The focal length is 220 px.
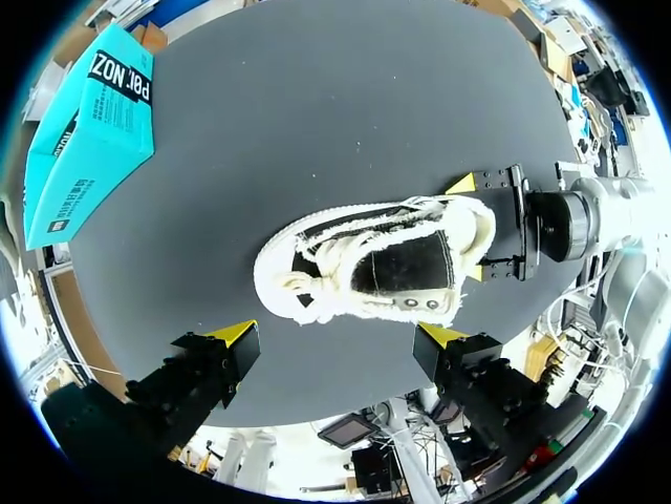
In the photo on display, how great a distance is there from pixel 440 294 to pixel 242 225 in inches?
8.18

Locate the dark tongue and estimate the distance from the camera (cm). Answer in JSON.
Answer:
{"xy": [404, 264], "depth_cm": 15.9}

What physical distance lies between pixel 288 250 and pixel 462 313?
0.25m

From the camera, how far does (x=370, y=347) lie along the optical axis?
0.26 m

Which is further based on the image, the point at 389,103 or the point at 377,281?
the point at 389,103

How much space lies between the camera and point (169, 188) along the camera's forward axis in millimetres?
214

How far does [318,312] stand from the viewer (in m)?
0.18

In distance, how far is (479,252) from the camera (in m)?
0.21

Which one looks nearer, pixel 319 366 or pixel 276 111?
pixel 276 111

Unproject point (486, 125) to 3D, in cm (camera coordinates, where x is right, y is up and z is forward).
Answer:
(21.5, 17.4, 23.0)

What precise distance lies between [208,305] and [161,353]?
162 millimetres

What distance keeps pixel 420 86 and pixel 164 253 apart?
399 mm

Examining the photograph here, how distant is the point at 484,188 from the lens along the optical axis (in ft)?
0.65

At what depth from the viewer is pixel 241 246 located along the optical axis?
0.23 metres

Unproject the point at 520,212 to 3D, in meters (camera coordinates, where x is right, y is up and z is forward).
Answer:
(0.204, 0.038, 0.183)

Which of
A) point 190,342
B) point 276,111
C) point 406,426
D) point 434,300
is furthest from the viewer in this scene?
point 406,426

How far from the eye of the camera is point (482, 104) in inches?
8.85

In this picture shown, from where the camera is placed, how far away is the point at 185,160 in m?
0.21
